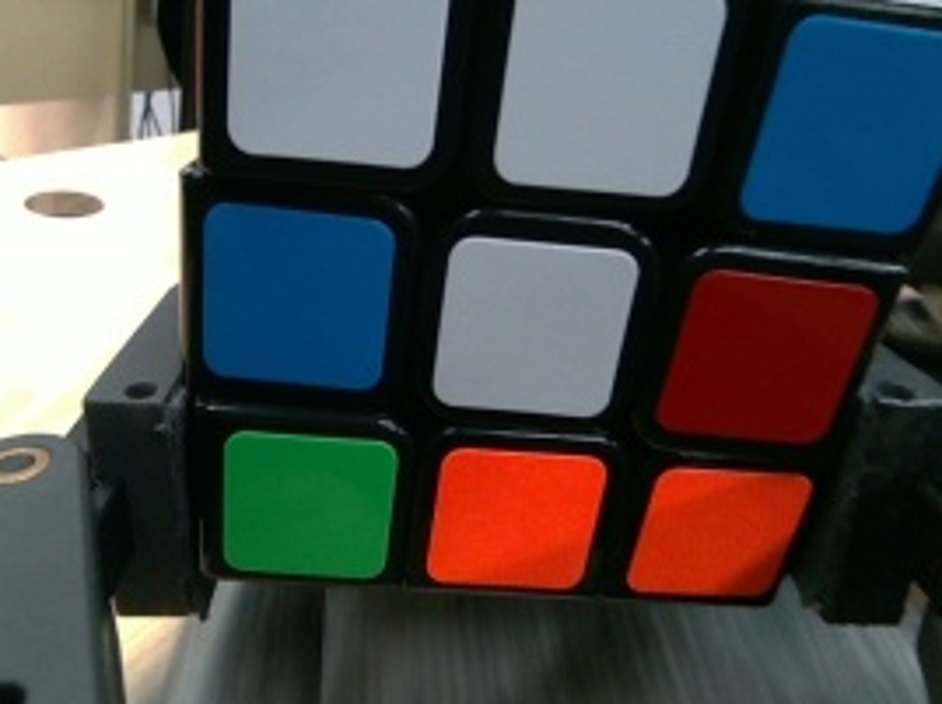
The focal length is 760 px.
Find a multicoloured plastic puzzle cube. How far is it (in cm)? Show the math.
Location: (562, 190)
Endpoints: (186, 229), (899, 286)
Span in pixels = √((899 - 186)² + (286 - 229)²) = 715 px
Real span ≈ 6.8 cm
Depth = focal length · real span / span in pixels = 760 · 6.8 / 715 = 7.2 cm
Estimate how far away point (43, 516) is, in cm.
6.3
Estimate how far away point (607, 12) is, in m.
0.063
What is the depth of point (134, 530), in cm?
7.6
